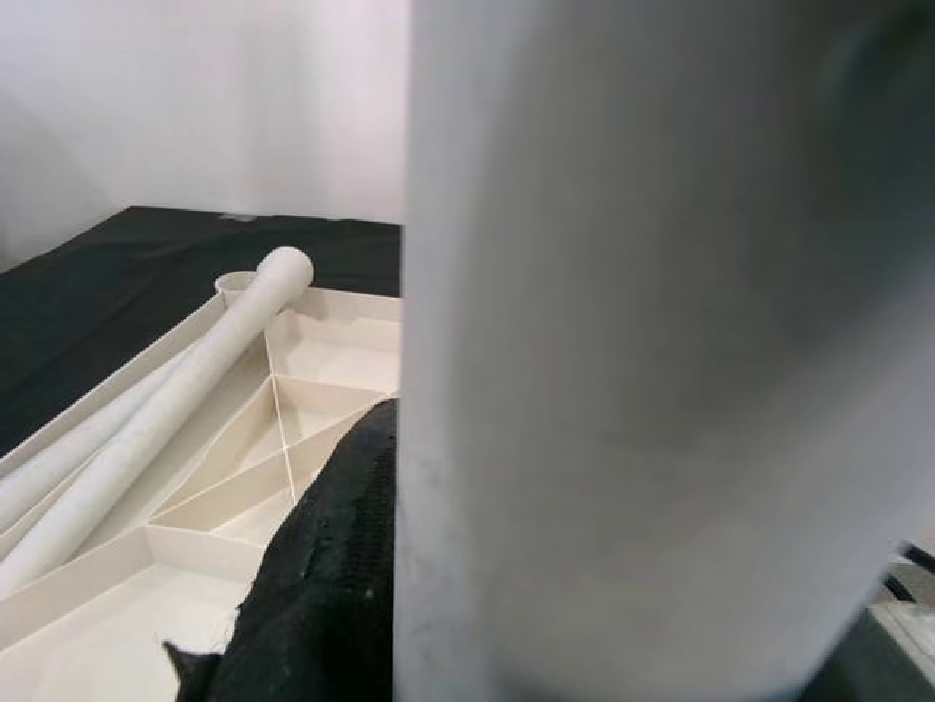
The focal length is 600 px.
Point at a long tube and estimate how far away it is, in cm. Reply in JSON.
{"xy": [284, 274], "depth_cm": 54.9}
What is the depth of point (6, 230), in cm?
74.2
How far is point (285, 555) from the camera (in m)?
0.067
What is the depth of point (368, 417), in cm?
9.1
